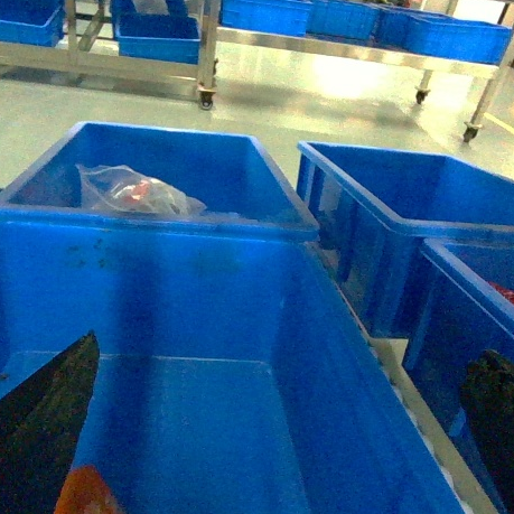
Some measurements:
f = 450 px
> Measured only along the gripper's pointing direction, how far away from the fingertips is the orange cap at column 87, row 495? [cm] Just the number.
12.5
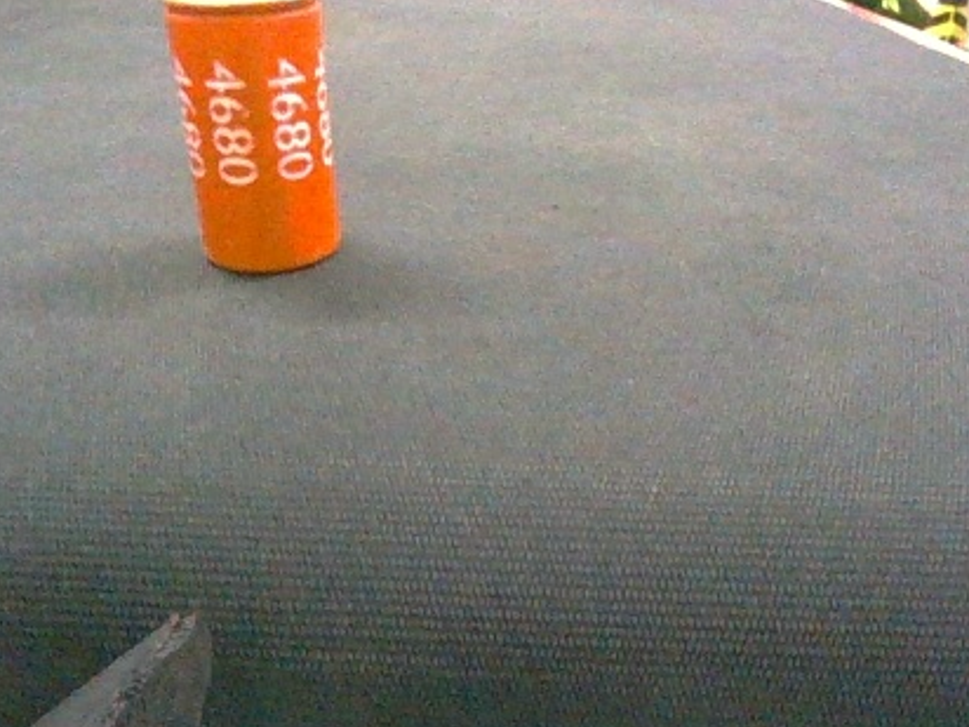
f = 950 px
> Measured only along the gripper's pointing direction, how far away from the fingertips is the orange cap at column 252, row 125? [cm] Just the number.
21.5
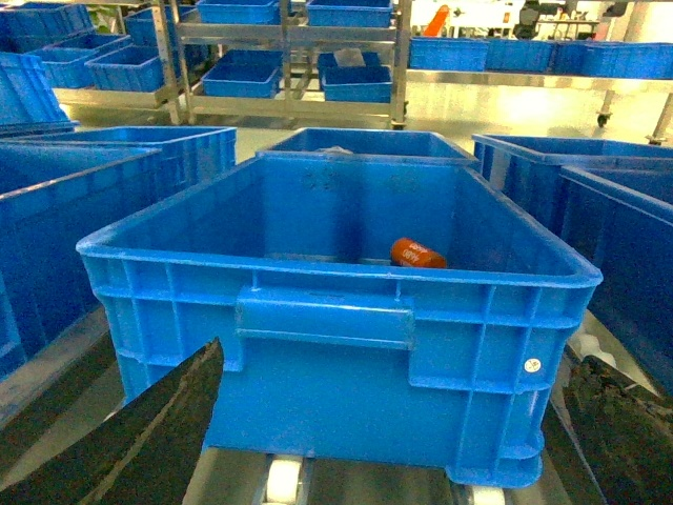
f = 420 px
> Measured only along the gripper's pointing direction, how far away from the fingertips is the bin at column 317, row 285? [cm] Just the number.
12.9
